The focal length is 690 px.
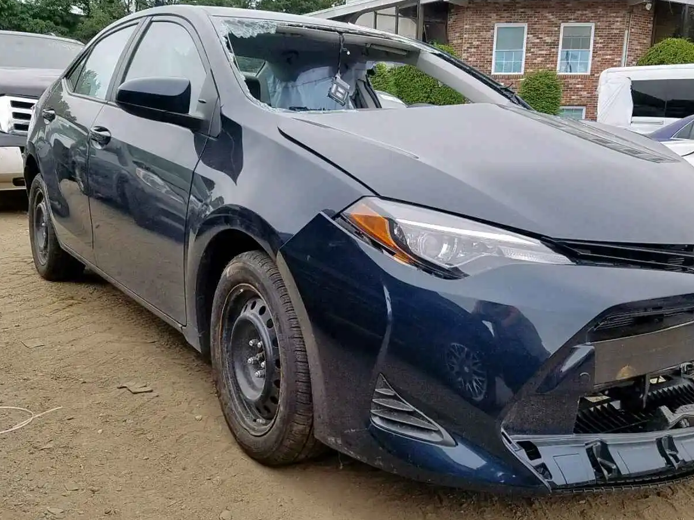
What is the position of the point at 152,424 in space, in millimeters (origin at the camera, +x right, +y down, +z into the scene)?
(-772, 657, 2784)

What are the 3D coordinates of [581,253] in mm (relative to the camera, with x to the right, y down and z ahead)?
(649, -19, 1867)

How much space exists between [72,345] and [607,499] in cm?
268

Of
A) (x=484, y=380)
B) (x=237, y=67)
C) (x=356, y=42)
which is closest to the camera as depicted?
(x=484, y=380)

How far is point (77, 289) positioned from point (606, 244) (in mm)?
3662

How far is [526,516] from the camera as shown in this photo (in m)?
2.16

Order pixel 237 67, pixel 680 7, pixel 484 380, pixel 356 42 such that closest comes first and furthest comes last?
pixel 484 380 → pixel 237 67 → pixel 356 42 → pixel 680 7

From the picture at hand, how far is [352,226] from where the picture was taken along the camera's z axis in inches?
76.5

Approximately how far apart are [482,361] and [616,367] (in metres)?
0.42

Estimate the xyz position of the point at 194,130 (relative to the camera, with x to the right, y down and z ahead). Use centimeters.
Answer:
(-58, -50, 271)

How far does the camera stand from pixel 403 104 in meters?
3.21

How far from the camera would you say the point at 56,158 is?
4.02 metres

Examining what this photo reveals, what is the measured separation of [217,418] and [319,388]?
2.99 ft

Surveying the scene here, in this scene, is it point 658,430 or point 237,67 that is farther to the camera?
point 237,67

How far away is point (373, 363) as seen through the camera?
6.21 feet

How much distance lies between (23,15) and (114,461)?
41737 mm

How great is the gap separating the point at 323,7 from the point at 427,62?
4234 cm

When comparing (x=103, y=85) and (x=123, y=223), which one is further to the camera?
(x=103, y=85)

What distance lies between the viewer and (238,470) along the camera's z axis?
7.95ft

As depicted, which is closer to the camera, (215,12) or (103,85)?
(215,12)

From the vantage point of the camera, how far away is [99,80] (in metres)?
3.85

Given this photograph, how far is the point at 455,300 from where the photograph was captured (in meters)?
1.77

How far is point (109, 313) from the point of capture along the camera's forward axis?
4.11m
